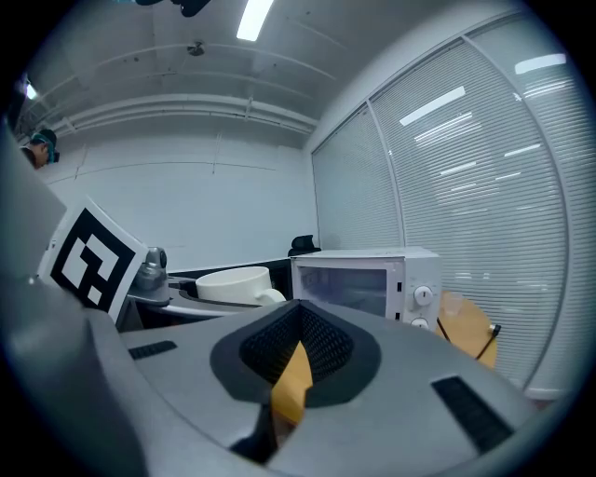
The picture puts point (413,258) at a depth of 26 cm.
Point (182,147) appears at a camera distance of 150 cm.
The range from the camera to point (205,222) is 160 cm.
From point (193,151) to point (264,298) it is 244 cm.
